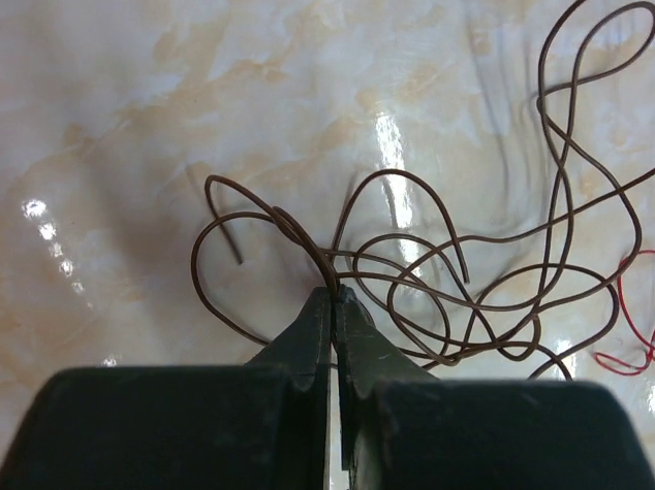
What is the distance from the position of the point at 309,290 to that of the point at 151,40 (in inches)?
3.76

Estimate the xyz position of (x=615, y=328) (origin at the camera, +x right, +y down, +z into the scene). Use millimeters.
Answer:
(139, 40, 191)

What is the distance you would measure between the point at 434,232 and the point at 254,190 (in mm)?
70

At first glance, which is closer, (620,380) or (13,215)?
(13,215)

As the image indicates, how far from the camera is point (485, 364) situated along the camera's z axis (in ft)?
0.583

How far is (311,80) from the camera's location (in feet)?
0.437

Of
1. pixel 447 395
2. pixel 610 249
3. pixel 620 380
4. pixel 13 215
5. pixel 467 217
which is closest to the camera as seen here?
pixel 447 395

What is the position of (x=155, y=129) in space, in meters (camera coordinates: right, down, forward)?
(-0.054, -0.036, 0.126)

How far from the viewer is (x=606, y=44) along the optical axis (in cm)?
15.4

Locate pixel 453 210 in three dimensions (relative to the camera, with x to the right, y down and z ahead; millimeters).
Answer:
(49, -13, 156)

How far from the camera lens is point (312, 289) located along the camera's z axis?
0.494ft

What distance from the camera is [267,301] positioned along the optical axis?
14.8 centimetres

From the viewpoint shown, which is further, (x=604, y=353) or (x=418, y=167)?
(x=604, y=353)

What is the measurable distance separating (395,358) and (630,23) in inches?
6.57

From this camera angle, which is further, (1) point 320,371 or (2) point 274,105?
(2) point 274,105

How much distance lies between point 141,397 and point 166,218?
0.109 metres

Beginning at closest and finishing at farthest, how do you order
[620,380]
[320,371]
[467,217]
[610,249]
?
[320,371], [467,217], [610,249], [620,380]

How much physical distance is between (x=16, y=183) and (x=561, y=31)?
0.193 m

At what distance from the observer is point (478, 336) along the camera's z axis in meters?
0.173

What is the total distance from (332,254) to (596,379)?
155mm

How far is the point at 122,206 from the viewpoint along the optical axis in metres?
0.129

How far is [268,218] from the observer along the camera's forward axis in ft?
0.461

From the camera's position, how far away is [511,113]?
15.2 centimetres
